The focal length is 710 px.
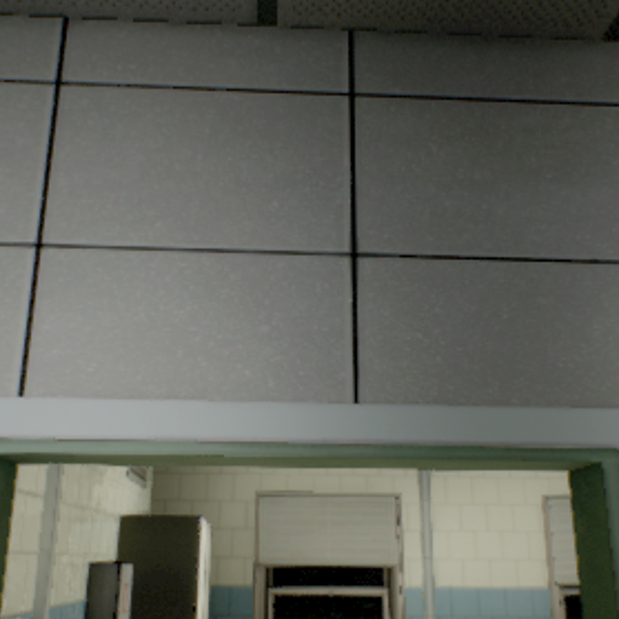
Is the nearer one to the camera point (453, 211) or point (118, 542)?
point (453, 211)

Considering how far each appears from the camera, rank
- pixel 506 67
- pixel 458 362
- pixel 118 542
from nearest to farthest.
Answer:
1. pixel 458 362
2. pixel 506 67
3. pixel 118 542

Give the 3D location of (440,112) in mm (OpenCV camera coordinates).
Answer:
(366, -548, 2046)

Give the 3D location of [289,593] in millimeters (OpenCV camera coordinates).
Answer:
(-186, 2606, 6313)

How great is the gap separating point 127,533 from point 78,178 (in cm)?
354

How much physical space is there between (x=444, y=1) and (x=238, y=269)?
931 millimetres

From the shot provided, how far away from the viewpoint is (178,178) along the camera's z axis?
1.92 meters

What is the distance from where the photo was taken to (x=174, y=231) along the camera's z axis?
187 cm

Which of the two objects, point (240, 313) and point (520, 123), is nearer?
point (240, 313)

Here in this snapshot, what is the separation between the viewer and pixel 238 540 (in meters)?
6.34

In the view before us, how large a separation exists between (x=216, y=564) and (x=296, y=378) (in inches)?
199

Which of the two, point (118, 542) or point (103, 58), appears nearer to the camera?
point (103, 58)

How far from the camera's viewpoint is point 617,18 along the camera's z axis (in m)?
2.08

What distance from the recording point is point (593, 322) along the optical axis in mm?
1859

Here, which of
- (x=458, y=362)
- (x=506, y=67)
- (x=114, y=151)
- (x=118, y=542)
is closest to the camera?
(x=458, y=362)

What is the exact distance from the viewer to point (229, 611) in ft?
20.1

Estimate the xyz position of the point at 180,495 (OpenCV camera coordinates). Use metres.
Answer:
(-1.19, 1.74, 6.44)

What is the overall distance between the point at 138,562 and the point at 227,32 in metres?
3.80

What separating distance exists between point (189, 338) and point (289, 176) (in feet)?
1.72

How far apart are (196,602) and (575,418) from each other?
3.71m

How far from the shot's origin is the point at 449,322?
183cm

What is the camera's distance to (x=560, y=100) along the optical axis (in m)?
2.08

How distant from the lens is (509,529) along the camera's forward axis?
654cm
